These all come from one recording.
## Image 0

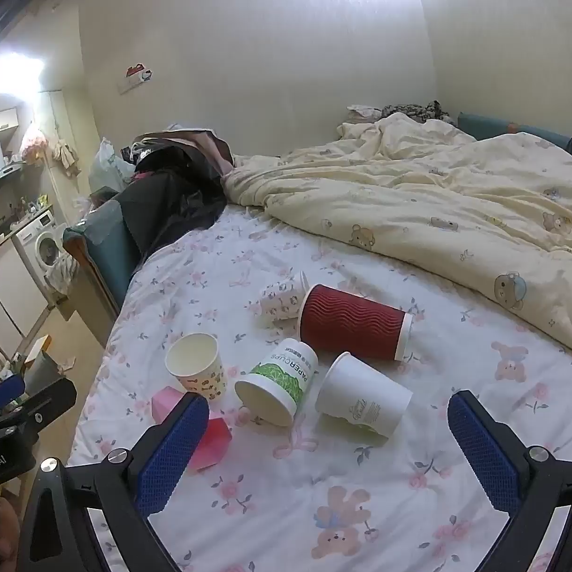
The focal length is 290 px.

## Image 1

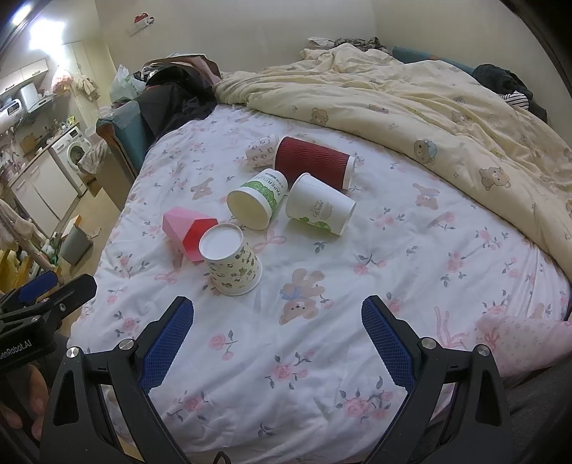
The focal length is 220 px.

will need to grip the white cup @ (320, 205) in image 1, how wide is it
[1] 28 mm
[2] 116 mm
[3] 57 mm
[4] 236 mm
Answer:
[3]
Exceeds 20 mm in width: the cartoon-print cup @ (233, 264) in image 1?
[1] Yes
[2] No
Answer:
[1]
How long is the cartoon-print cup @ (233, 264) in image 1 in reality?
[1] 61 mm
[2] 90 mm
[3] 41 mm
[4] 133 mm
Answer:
[2]
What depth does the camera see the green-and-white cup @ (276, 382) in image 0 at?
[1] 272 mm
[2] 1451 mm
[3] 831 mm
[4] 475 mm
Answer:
[1]
